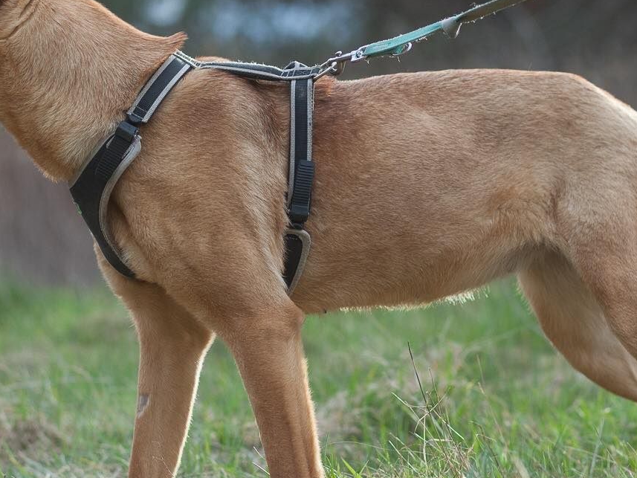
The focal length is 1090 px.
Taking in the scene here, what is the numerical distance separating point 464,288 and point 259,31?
634 inches

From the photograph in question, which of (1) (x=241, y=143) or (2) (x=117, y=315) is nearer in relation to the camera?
(1) (x=241, y=143)

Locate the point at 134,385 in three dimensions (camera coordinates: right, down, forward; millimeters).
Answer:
(-947, 755, 5644)

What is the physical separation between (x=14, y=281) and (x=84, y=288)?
2.10ft

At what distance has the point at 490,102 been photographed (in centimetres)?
374

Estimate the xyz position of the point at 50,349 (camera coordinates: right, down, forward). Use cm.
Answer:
(-164, 67, 667)

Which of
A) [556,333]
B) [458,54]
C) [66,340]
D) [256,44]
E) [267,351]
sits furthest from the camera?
[256,44]

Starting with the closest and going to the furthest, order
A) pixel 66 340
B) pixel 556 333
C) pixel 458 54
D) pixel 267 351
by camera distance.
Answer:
pixel 267 351 < pixel 556 333 < pixel 66 340 < pixel 458 54

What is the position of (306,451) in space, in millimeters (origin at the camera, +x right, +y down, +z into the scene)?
(-36, 645, 3324)

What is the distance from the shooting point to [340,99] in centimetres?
380

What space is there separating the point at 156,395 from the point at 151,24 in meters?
15.0

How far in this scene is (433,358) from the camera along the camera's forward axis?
5041 millimetres

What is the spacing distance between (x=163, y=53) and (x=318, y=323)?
10.6 ft

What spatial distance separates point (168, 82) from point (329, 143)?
58 centimetres

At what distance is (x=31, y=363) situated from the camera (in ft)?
20.4

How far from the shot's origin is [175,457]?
389 cm

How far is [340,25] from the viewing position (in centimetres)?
1982

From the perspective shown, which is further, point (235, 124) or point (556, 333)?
point (556, 333)

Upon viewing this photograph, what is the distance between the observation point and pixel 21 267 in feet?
30.6

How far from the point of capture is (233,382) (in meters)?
5.66

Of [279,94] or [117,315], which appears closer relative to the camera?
[279,94]

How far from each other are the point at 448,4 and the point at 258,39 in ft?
11.2

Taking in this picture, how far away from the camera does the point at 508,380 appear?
5.30 meters
